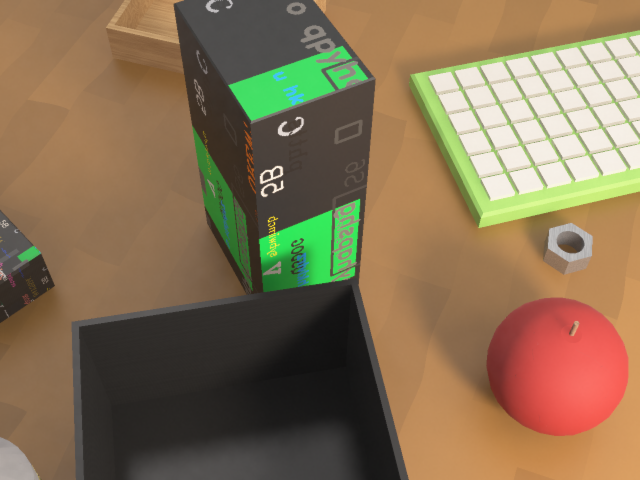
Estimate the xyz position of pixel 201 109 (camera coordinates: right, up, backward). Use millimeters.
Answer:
(-59, 65, -437)

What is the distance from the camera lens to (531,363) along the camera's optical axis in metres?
0.424

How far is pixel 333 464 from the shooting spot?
45.0 cm

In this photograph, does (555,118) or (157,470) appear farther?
(555,118)

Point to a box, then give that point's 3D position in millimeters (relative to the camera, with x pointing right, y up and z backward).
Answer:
(278, 138), at (-18, 44, -379)

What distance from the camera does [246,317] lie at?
42.3 cm

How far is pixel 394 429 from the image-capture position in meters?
0.373

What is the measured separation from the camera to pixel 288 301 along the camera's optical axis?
0.418 m

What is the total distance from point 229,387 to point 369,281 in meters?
0.106

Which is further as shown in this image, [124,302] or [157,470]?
[124,302]

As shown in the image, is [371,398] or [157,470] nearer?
[371,398]

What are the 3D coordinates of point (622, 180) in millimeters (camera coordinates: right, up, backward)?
(190, 37, -550)

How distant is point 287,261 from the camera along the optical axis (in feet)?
1.494

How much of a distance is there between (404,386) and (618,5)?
0.371 metres

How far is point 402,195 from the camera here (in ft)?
1.835

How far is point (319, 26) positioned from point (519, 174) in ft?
0.666

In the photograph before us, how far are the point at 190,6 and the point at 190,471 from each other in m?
0.230

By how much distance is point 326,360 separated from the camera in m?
0.473
